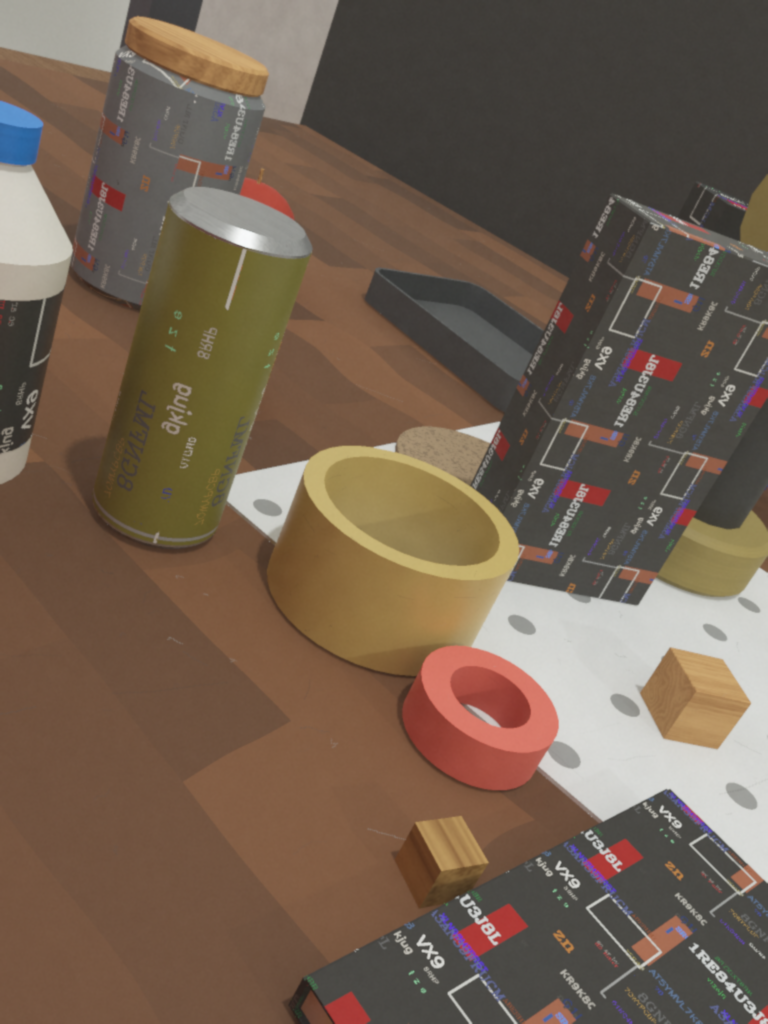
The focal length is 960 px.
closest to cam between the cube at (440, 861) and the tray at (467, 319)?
cube
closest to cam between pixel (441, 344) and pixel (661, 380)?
pixel (661, 380)
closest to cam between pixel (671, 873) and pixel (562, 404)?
pixel (671, 873)
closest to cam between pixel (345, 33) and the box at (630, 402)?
box at (630, 402)
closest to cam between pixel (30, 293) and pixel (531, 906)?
pixel (531, 906)
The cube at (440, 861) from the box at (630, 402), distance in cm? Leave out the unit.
22.7
